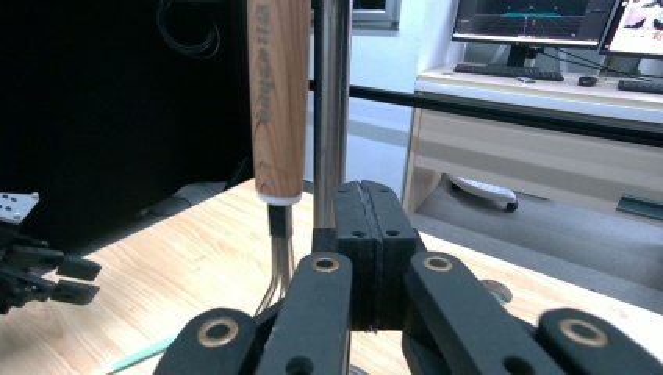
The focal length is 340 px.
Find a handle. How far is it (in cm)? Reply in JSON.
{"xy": [279, 17], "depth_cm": 11.2}
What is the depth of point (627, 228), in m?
1.709
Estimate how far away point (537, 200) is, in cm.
195.9
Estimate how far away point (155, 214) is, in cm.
166.0
